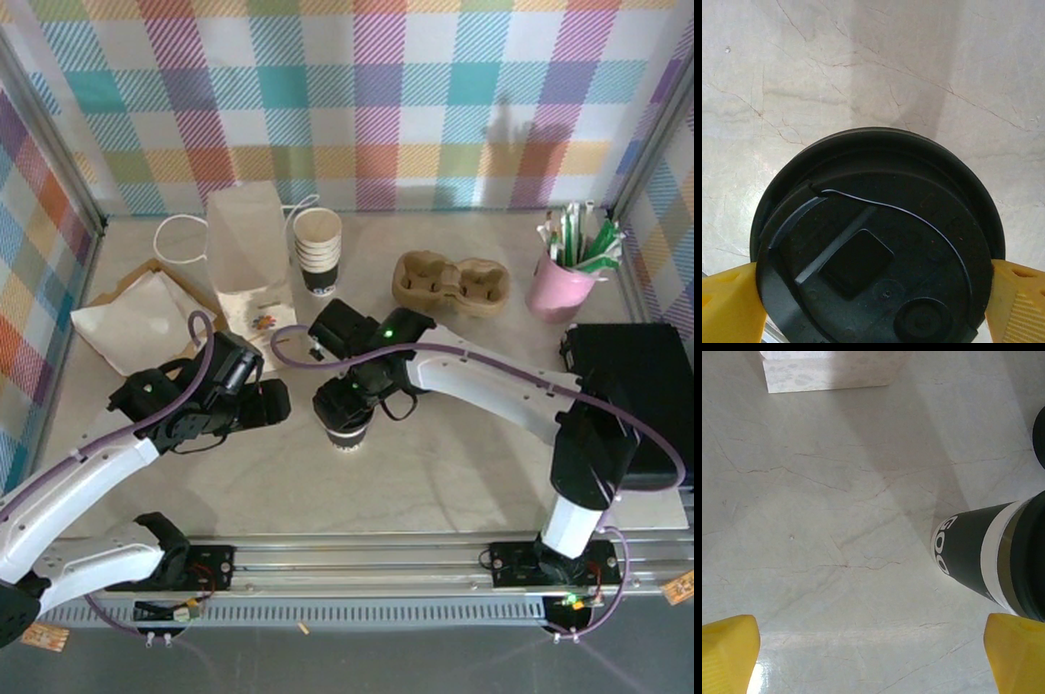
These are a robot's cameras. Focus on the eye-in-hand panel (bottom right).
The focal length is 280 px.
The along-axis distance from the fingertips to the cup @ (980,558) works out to 8.7 centimeters.
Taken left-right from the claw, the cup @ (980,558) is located 7.3 centimeters to the right.
